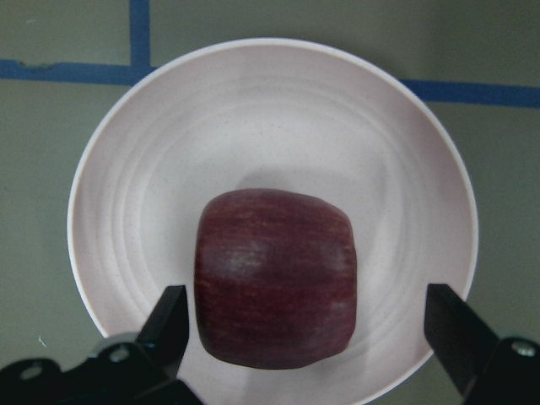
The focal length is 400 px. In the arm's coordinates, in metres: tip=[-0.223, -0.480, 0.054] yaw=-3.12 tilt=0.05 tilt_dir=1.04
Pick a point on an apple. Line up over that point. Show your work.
Apple: at (276, 255)
Going straight down, the gripper lands at: (305, 296)
Gap right in the image ≈ -0.011 m
Gap up in the image ≈ 0.023 m
Image right, in the arm's axes = (cos(yaw), sin(yaw)) = (cos(-3.12), sin(-3.12)) = (-1.000, -0.022)
Image up, in the arm's axes = (-sin(yaw), cos(yaw)) = (0.022, -1.000)
Move = gap right × image right + gap up × image up = -0.011 × (-1.000, -0.022) + 0.023 × (0.022, -1.000) = (0.012, -0.023) m
Goal = tip + move = (-0.223, -0.480) + (0.012, -0.023) = (-0.211, -0.503) m
Distance to move = √(0.012² + (-0.023)²) = 0.026 m
Already lined up (within 0.02 m)? 0.026 ≥ 0.02, so no
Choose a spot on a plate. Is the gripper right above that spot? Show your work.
Plate: at (295, 116)
Going straight down, the gripper lands at: (305, 296)
Gap right in the image ≈ -0.004 m
Gap up in the image ≈ 0.069 m
Image right, in the arm's axes = (cos(yaw), sin(yaw)) = (cos(-3.12), sin(-3.12)) = (-1.000, -0.022)
Image up, in the arm's axes = (-sin(yaw), cos(yaw)) = (0.022, -1.000)
Move = gap right × image right + gap up × image up = -0.004 × (-1.000, -0.022) + 0.069 × (0.022, -1.000) = (0.006, -0.069) m
Goal = tip + move = (-0.223, -0.480) + (0.006, -0.069) = (-0.217, -0.549) m
Distance to move = √(0.006² + (-0.069)²) = 0.069 m
Lined up (within 0.02 m)? 0.069 ≥ 0.02, so no
